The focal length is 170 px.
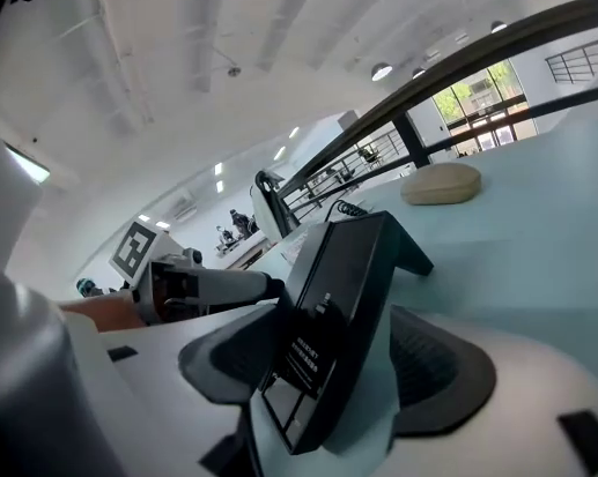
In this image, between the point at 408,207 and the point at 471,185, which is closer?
the point at 471,185

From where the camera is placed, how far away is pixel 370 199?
0.51 m

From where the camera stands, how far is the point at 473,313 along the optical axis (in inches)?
3.65

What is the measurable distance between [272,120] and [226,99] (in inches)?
39.31

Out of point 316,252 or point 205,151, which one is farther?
point 205,151

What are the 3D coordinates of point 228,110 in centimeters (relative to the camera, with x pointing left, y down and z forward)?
(141.2, -234.8, 273.7)

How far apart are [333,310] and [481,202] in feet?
0.85

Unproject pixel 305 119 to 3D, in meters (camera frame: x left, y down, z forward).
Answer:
(-0.080, -2.623, 3.359)

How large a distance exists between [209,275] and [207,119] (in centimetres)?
364.5

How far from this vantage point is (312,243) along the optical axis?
193mm

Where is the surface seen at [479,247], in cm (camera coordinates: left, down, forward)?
(-19.0, 1.5, 12.8)

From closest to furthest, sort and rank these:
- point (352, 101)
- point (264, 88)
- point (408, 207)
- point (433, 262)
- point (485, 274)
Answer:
point (485, 274), point (433, 262), point (408, 207), point (264, 88), point (352, 101)

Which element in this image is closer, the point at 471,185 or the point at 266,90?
the point at 471,185

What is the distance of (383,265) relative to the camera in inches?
4.43

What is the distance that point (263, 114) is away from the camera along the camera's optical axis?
299.1cm

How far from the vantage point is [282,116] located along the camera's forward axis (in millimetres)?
3139

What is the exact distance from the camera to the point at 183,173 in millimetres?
2584

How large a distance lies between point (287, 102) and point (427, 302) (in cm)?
423.9

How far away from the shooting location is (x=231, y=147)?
286.0cm

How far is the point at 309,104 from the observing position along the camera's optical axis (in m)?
3.32

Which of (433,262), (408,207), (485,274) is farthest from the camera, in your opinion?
(408,207)

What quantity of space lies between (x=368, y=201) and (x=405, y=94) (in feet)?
1.25

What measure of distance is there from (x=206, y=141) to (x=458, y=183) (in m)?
3.51
